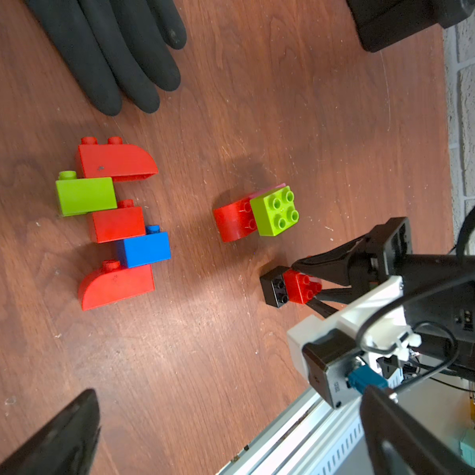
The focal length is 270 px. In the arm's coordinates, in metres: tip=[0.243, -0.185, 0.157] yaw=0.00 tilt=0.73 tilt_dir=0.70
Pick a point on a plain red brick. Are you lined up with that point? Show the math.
Plain red brick: at (118, 225)
Where the gripper would land if it went straight down: (131, 306)
Gap right in the picture ≈ -0.016 m
Gap up in the picture ≈ 0.060 m
Picture right, in the arm's axes = (cos(yaw), sin(yaw)) = (cos(0.00), sin(0.00)) = (1.000, 0.000)
Picture up, in the arm's axes = (-sin(yaw), cos(yaw)) = (0.000, 1.000)
Move = gap right × picture right + gap up × picture up = -0.016 × (1.000, 0.000) + 0.060 × (0.000, 1.000) = (-0.016, 0.060) m
Goal = tip + move = (0.243, -0.185) + (-0.016, 0.060) = (0.227, -0.125) m
Distance to move = √((-0.016)² + 0.060²) = 0.062 m
Lined up (within 0.02 m)? 0.062 ≥ 0.02, so no
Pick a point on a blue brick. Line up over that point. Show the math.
Blue brick: at (143, 249)
Where the gripper would land if it went straight down: (131, 306)
Gap right in the picture ≈ 0.001 m
Gap up in the picture ≈ 0.044 m
Picture right, in the arm's axes = (cos(yaw), sin(yaw)) = (cos(0.00), sin(0.00)) = (1.000, 0.000)
Picture up, in the arm's axes = (-sin(yaw), cos(yaw)) = (0.000, 1.000)
Move = gap right × picture right + gap up × picture up = 0.001 × (1.000, 0.000) + 0.044 × (0.000, 1.000) = (0.001, 0.044) m
Goal = tip + move = (0.243, -0.185) + (0.001, 0.044) = (0.244, -0.141) m
Distance to move = √(0.001² + 0.044²) = 0.044 m
Lined up to begin with (within 0.02 m)? 0.044 ≥ 0.02, so no
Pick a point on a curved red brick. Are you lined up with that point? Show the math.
Curved red brick: at (116, 162)
Where the gripper would land if it went straight down: (131, 306)
Gap right in the picture ≈ -0.016 m
Gap up in the picture ≈ 0.099 m
Picture right, in the arm's axes = (cos(yaw), sin(yaw)) = (cos(0.00), sin(0.00)) = (1.000, 0.000)
Picture up, in the arm's axes = (-sin(yaw), cos(yaw)) = (0.000, 1.000)
Move = gap right × picture right + gap up × picture up = -0.016 × (1.000, 0.000) + 0.099 × (0.000, 1.000) = (-0.016, 0.099) m
Goal = tip + move = (0.243, -0.185) + (-0.016, 0.099) = (0.227, -0.086) m
Distance to move = √((-0.016)² + 0.099²) = 0.100 m
Lined up (within 0.02 m)? 0.100 ≥ 0.02, so no
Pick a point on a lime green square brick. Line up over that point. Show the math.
Lime green square brick: at (275, 211)
Where the gripper would land if it went straight down: (131, 306)
Gap right in the picture ≈ 0.102 m
Gap up in the picture ≈ 0.072 m
Picture right, in the arm's axes = (cos(yaw), sin(yaw)) = (cos(0.00), sin(0.00)) = (1.000, 0.000)
Picture up, in the arm's axes = (-sin(yaw), cos(yaw)) = (0.000, 1.000)
Move = gap right × picture right + gap up × picture up = 0.102 × (1.000, 0.000) + 0.072 × (0.000, 1.000) = (0.102, 0.072) m
Goal = tip + move = (0.243, -0.185) + (0.102, 0.072) = (0.345, -0.113) m
Distance to move = √(0.102² + 0.072²) = 0.125 m
Lined up to begin with (within 0.02 m)? 0.125 ≥ 0.02, so no
